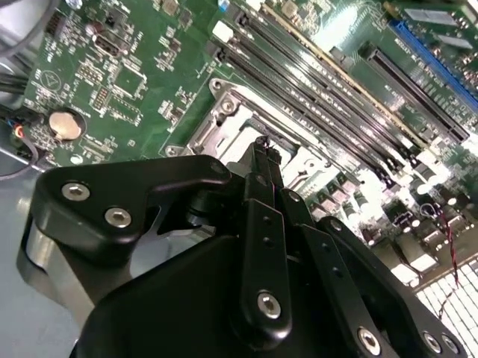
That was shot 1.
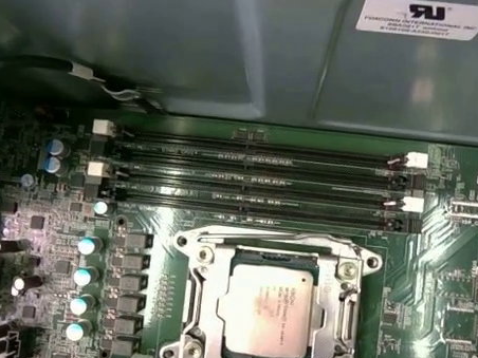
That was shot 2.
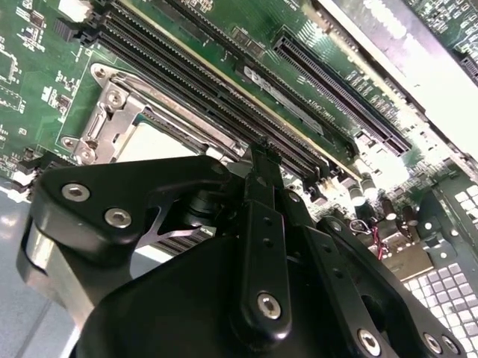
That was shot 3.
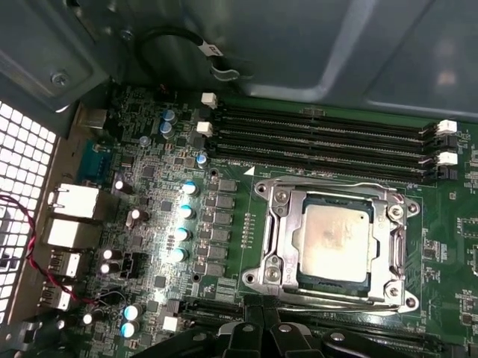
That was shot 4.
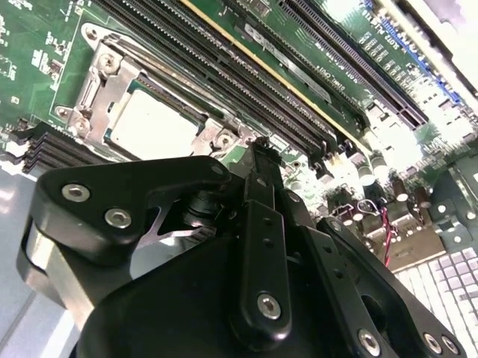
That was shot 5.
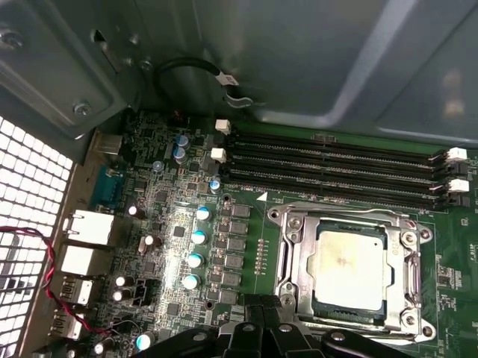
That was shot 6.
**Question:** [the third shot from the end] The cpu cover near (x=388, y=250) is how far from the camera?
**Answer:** Its depth is about 171mm.

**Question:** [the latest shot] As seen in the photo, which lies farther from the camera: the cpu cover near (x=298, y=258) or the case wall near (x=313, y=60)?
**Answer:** It would be the cpu cover.

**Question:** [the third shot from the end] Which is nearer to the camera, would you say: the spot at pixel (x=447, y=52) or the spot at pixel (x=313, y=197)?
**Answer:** The spot at pixel (x=447, y=52), by the look of it.

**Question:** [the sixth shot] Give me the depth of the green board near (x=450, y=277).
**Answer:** The depth is 176mm.

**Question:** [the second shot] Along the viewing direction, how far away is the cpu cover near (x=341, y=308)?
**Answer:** Its depth is about 192mm.

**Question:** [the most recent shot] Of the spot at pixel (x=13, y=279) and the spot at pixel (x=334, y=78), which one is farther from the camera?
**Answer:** The spot at pixel (x=334, y=78), it's more distant.

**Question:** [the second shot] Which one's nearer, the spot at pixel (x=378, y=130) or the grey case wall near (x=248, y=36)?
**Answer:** The grey case wall near (x=248, y=36) sits closer.

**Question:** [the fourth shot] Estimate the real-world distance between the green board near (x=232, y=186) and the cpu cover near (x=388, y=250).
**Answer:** That's roughly 99mm.

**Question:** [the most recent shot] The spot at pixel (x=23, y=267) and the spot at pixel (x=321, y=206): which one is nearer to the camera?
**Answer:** The spot at pixel (x=23, y=267).

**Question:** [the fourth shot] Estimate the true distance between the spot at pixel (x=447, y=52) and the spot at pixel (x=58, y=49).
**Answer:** About 179mm apart.

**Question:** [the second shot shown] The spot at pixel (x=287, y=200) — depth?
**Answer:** Somewhere near 205mm.

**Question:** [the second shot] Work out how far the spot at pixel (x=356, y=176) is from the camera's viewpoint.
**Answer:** About 202mm from the camera.

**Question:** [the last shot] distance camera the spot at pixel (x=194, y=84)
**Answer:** I'd say 176mm.

